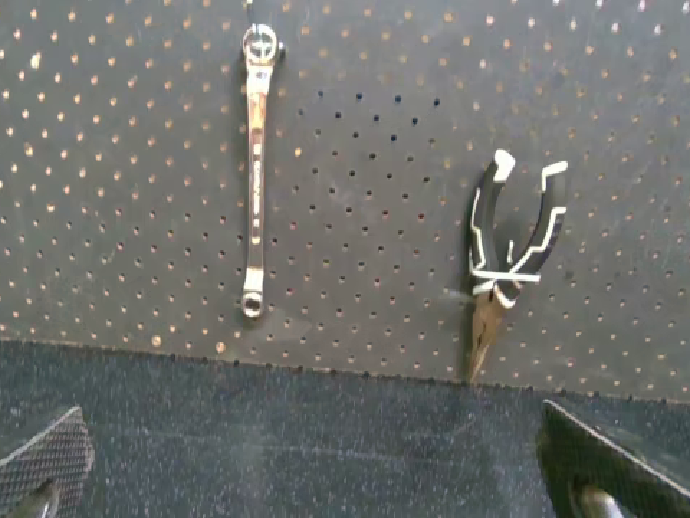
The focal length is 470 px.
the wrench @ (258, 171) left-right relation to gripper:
Left.
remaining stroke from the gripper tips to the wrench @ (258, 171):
23.5 centimetres.
